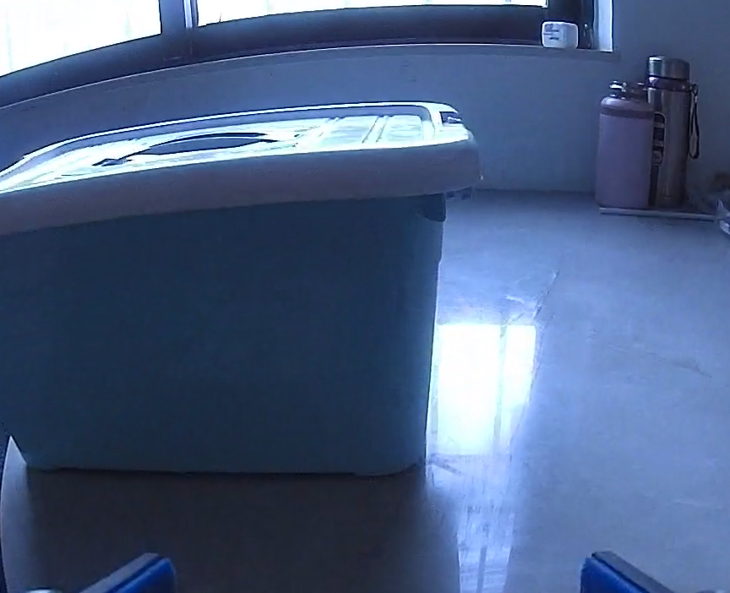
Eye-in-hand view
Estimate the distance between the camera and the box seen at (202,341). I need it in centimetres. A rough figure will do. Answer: about 31cm
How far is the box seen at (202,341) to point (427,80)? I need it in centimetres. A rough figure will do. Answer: about 79cm
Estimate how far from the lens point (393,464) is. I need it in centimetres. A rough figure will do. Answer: about 35cm
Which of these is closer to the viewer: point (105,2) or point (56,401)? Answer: point (56,401)
